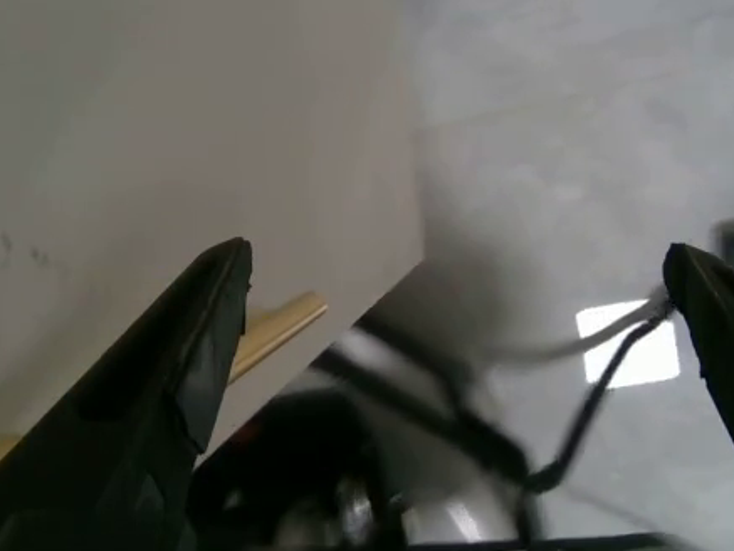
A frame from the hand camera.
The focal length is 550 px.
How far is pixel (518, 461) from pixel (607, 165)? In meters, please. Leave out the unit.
0.396
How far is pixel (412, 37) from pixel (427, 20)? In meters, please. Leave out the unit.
0.029
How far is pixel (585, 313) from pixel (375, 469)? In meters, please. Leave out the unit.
0.366
